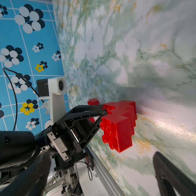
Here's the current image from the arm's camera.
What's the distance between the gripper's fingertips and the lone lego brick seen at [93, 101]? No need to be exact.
8 in.
